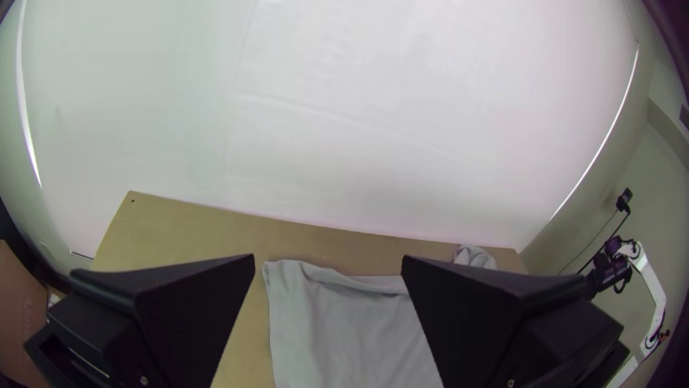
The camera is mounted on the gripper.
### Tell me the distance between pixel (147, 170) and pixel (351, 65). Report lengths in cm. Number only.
40.7

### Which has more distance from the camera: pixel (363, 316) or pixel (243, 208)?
pixel (243, 208)

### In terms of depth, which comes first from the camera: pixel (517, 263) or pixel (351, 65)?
pixel (351, 65)

